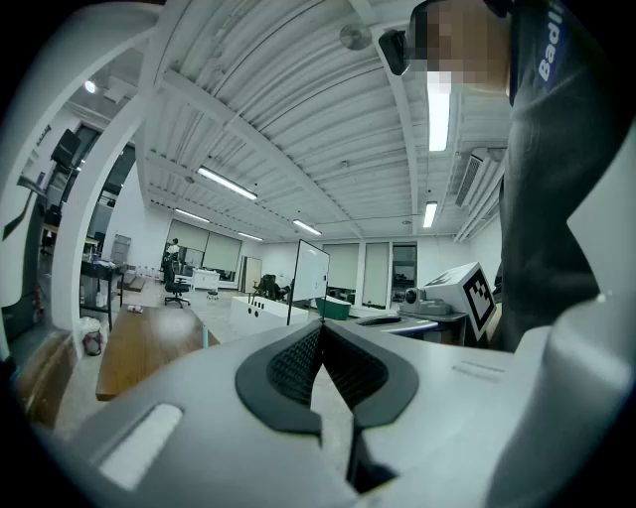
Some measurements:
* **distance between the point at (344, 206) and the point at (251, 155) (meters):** 2.23
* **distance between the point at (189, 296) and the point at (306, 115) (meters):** 5.42
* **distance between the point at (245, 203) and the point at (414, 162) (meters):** 3.69
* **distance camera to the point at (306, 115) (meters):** 1.38
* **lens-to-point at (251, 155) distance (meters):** 2.03
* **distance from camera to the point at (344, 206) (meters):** 3.44
